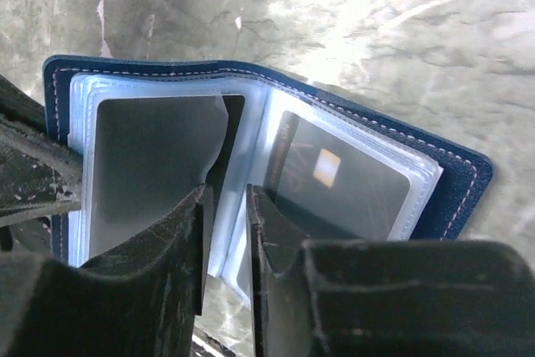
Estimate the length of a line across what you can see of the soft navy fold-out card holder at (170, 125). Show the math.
Physical size ≈ 12.6 cm
Edge pixels: (85, 168), (489, 181)
Size in the image = √((489 - 85)² + (181 - 168)²) = 404 px
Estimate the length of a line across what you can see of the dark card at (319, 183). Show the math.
Physical size ≈ 5.0 cm
Edge pixels: (270, 156), (393, 224)
Size in the image = √((393 - 270)² + (224 - 156)²) = 141 px
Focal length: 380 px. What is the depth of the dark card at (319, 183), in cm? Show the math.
Distance = focal length × physical size / size in the image = 380 × 5.0 / 141 = 13.5 cm
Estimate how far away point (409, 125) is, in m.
0.12
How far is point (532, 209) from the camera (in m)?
0.10
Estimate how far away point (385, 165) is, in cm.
11.9
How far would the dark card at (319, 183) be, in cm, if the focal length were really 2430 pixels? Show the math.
Distance = focal length × physical size / size in the image = 2430 × 5.0 / 141 = 86.2 cm
